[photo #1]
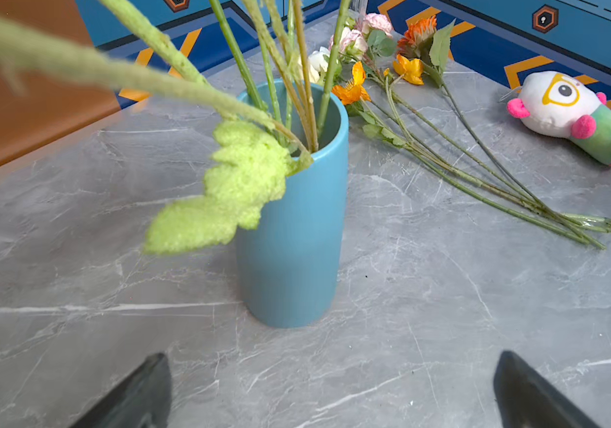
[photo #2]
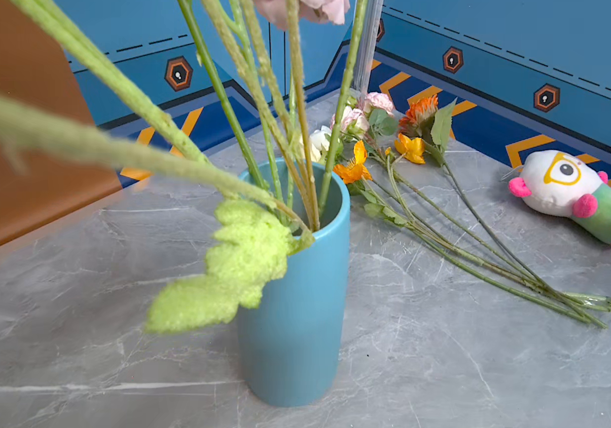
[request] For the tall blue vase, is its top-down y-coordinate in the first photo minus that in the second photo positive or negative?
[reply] Negative.
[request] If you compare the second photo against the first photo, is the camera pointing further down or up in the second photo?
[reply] Up.
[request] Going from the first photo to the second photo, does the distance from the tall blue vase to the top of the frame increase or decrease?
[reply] Increase.
